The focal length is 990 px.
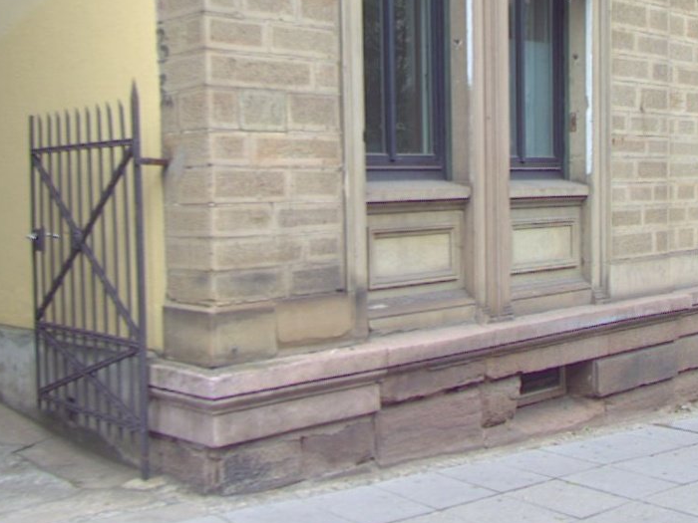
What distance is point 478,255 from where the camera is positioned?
6.34 metres

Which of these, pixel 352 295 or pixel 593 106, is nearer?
pixel 352 295

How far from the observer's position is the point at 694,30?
8.19 m

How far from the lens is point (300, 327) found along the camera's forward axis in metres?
5.23

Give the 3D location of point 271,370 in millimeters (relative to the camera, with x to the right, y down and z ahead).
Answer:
(-391, 523, 4952)

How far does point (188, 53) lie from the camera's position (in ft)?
16.3

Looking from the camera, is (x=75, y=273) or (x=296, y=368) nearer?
(x=296, y=368)

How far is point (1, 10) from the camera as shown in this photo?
255 inches

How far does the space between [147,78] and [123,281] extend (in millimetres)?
1092

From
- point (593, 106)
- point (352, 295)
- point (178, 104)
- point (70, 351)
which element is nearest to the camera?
point (178, 104)

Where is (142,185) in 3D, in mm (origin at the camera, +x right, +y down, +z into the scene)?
(-1127, -394, 5325)

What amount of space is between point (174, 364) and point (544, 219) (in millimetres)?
3030

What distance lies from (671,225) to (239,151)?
4.29m

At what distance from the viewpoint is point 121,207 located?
5.36 metres

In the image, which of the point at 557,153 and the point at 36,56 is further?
the point at 557,153

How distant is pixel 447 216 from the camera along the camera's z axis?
6.25m

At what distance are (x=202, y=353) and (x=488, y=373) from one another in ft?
6.91

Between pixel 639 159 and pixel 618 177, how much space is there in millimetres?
296

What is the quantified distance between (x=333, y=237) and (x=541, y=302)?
200 cm

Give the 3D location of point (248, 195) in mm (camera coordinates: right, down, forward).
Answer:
(-515, -322, 5018)

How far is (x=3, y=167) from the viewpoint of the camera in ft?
21.7

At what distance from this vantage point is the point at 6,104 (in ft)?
21.4

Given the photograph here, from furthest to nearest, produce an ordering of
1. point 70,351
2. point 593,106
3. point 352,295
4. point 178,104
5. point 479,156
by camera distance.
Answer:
point 593,106 → point 479,156 → point 70,351 → point 352,295 → point 178,104
